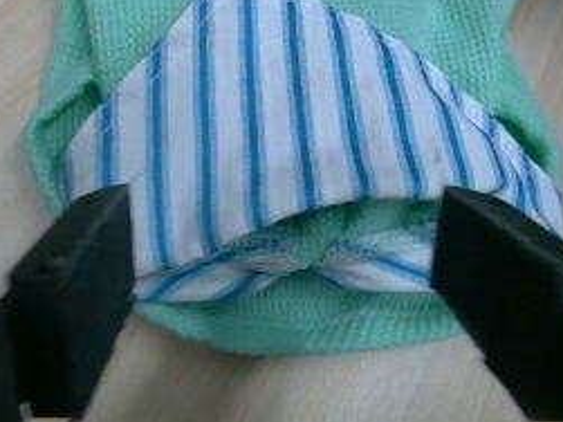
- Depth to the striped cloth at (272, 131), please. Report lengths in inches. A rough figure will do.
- 5 inches.
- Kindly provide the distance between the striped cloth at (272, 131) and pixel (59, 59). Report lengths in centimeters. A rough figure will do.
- 8 centimeters.
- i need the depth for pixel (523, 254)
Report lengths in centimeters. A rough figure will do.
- 8 centimeters.
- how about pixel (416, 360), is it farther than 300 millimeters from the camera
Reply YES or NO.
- NO.
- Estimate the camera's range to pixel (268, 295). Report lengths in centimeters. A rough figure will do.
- 15 centimeters.
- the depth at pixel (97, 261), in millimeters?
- 72 millimeters.
